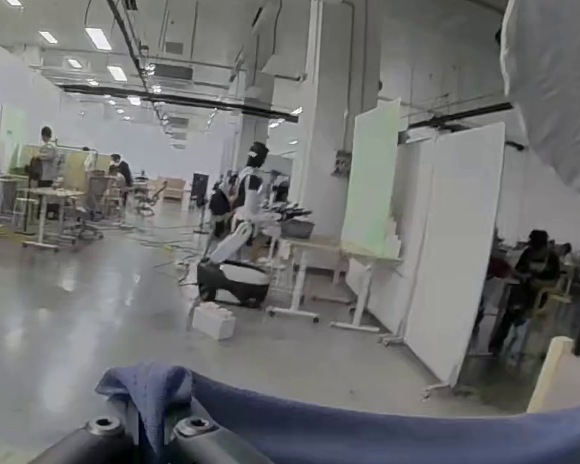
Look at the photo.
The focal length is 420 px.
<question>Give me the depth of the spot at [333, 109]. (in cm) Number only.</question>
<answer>598.5</answer>
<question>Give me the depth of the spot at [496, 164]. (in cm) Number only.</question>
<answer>259.8</answer>
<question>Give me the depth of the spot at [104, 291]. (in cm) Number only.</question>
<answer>356.9</answer>
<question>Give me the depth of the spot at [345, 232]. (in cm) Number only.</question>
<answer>460.1</answer>
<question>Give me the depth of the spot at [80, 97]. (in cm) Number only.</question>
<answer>633.3</answer>
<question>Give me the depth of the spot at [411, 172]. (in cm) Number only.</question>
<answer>393.8</answer>
